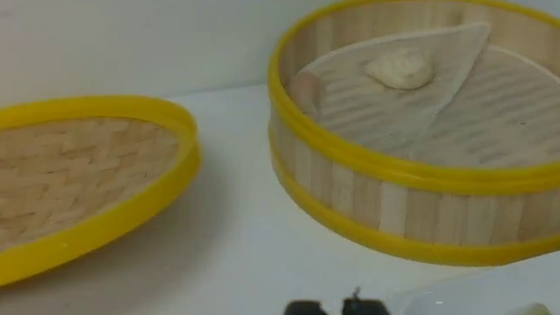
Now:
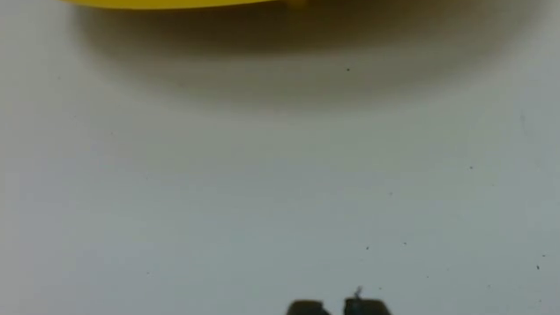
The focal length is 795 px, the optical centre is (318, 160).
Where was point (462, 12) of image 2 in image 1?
[160, 231]
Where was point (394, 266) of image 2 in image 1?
out of view
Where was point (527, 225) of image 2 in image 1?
out of view
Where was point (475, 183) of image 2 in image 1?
out of view
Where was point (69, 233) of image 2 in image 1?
out of view
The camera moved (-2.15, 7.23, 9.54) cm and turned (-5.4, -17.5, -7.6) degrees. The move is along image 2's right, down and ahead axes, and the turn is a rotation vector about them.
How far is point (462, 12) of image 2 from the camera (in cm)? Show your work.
Same point in image 1: (160, 231)
Lens distortion: small
With the camera's turn undone = (160, 231) rotated by (5.4, 17.5, 7.6) degrees = (402, 150)
Parallax in y = 150 - 12 = 138 px
Pixels from centre = 150 - 160 = -10 px
Depth = (focal length · move down - pixels from centre · move ahead) / parallax = (795 · 7.23 - (-10) · 9.54) / 138 = (5747.85 - (-95.4)) / 138 = 5843.25 / 138 = 42.3 cm
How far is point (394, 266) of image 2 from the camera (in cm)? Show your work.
Same point in image 1: out of view, so can't triangulate
Estimated depth ≈ 29.4 cm
